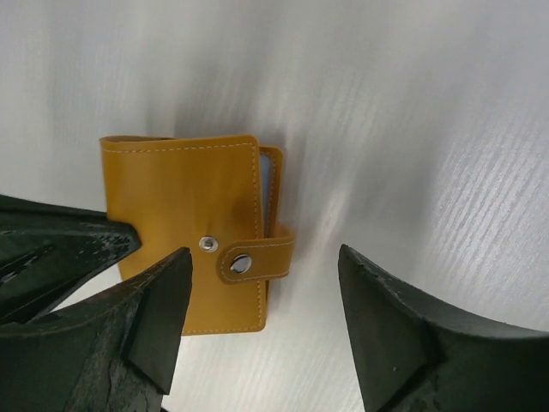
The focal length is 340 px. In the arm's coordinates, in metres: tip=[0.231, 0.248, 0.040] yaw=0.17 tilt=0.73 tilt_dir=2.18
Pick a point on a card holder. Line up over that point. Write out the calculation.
Card holder: pixel (195, 193)
Spot straight below the gripper: (272, 249)
Gap right in the image ≈ -0.032 m
Gap up in the image ≈ 0.026 m
Image right, in the arm's axes = (cos(yaw), sin(yaw)) = (cos(0.17), sin(0.17)) = (0.986, 0.169)
Image up, in the arm's axes = (-sin(yaw), cos(yaw)) = (-0.169, 0.986)
Move = gap right * image right + gap up * image up = -0.032 * (0.986, 0.169) + 0.026 * (-0.169, 0.986) = (-0.036, 0.020) m
Goal = tip + move = (0.231, 0.248) + (-0.036, 0.020) = (0.195, 0.268) m
Distance to move = sqrt((-0.036)^2 + 0.020^2) = 0.041 m
Already lined up (within 0.02 m)? 0.041 >= 0.02, so no
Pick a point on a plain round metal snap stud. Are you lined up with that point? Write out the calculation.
Plain round metal snap stud: pixel (241, 265)
Spot straight below the gripper: (272, 249)
Gap right in the image ≈ -0.014 m
Gap up in the image ≈ -0.009 m
Image right, in the arm's axes = (cos(yaw), sin(yaw)) = (cos(0.17), sin(0.17)) = (0.986, 0.169)
Image up, in the arm's axes = (-sin(yaw), cos(yaw)) = (-0.169, 0.986)
Move = gap right * image right + gap up * image up = -0.014 * (0.986, 0.169) + (-0.009) * (-0.169, 0.986) = (-0.012, -0.011) m
Goal = tip + move = (0.231, 0.248) + (-0.012, -0.011) = (0.219, 0.237) m
Distance to move = sqrt((-0.012)^2 + (-0.011)^2) = 0.016 m
Lined up (within 0.02 m)? 0.016 < 0.02, so yes
